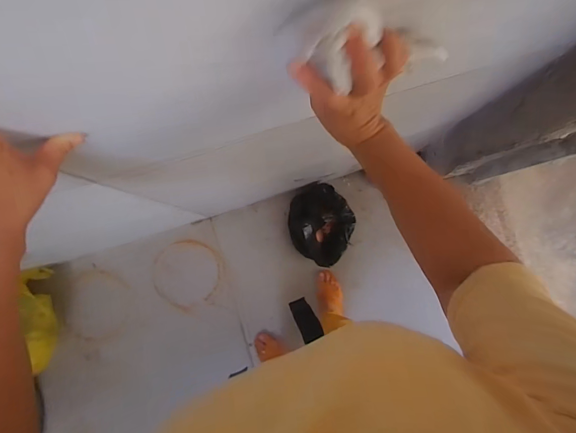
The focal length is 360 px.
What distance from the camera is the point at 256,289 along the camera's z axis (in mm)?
1312

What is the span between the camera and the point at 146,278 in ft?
4.292

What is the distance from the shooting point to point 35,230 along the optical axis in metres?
1.230

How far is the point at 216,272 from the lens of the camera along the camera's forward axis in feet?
4.293

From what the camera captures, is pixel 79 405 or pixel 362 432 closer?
pixel 362 432

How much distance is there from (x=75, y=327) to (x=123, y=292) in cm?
18.9

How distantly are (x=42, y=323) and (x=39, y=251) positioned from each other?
24.8 cm

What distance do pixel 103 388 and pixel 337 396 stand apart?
129.5 centimetres

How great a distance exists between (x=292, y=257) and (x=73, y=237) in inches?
29.13

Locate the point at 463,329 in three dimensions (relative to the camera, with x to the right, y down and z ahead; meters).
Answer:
(0.157, 0.100, 0.317)

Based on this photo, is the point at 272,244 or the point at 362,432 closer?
the point at 362,432

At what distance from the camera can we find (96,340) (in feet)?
4.233

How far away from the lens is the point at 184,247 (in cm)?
130.0

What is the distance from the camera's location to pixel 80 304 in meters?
1.298

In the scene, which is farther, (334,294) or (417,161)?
(334,294)

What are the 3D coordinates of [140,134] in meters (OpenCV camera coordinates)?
(-0.209, -0.117, 0.527)

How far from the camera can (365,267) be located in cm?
128.3

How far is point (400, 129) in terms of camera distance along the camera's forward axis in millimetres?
1205

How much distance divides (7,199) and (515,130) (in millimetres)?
923

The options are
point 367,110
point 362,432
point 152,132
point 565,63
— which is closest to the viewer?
point 362,432

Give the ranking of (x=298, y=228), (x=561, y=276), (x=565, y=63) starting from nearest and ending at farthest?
(x=565, y=63) < (x=298, y=228) < (x=561, y=276)

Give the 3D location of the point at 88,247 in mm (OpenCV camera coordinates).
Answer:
(-674, 103, 1286)

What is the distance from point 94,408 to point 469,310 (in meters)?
1.344
